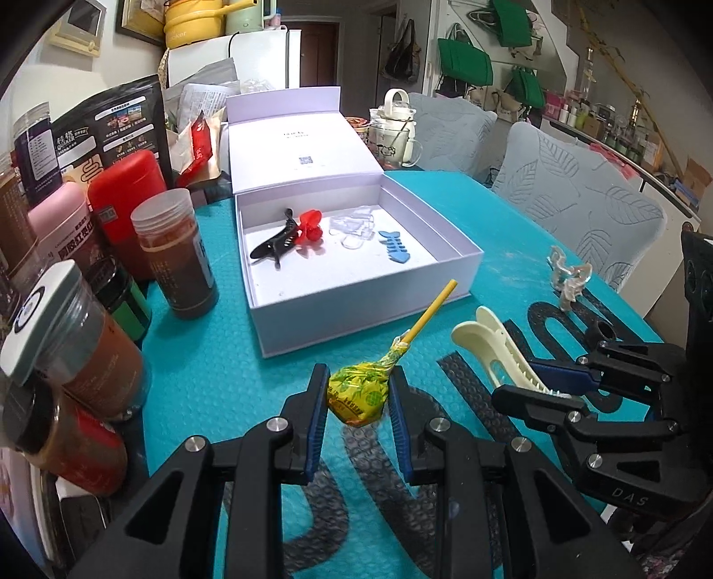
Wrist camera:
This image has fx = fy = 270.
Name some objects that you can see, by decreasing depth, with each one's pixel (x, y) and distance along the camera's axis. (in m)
gray chair: [452, 133], 0.730 m
white kettle: [398, 115], 0.522 m
white cardboard box: [294, 149], 0.370 m
clear claw clip: [357, 226], 0.365 m
blue fishbone hair clip: [396, 251], 0.320 m
red bow hair clip: [309, 230], 0.314 m
black hair clip: [277, 245], 0.300 m
clear claw clip: [571, 281], 0.269 m
brown spice jar: [165, 225], 0.173 m

